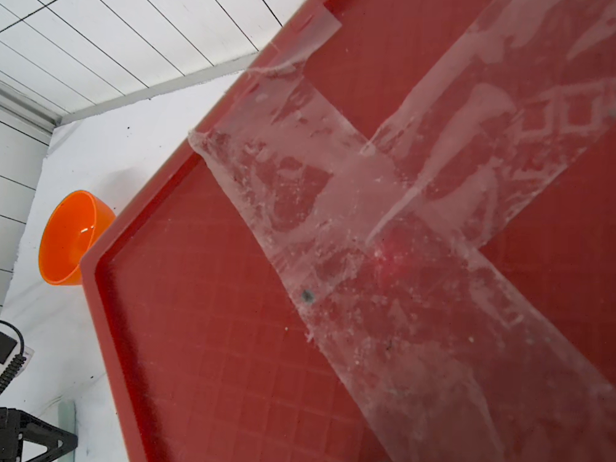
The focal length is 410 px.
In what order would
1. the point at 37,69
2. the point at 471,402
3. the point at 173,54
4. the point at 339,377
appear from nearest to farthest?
the point at 471,402 < the point at 339,377 < the point at 173,54 < the point at 37,69

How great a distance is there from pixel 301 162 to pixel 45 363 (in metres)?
0.561

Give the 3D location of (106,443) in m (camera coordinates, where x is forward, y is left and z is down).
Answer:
(0.457, 0.212, 0.214)

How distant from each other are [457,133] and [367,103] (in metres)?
0.037

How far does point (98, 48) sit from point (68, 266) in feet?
0.935

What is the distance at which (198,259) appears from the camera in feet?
0.541

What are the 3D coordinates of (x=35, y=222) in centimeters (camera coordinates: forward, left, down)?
(73.1, 43.0, -0.8)

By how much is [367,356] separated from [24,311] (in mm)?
674

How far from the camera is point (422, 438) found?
0.325ft

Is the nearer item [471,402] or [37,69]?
[471,402]

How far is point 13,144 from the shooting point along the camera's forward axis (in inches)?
30.42

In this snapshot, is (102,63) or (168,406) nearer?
(168,406)

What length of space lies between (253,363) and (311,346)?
2.2cm

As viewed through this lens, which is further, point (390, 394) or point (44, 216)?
point (44, 216)

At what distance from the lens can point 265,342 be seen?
134mm

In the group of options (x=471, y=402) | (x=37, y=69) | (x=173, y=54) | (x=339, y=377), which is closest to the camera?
(x=471, y=402)

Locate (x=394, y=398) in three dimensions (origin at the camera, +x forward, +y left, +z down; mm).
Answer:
(106, -24, 42)

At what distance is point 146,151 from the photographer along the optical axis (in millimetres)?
610

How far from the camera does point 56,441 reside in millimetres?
473

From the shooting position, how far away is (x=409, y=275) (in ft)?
0.380

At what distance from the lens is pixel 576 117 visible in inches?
4.12

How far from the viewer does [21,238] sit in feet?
2.508
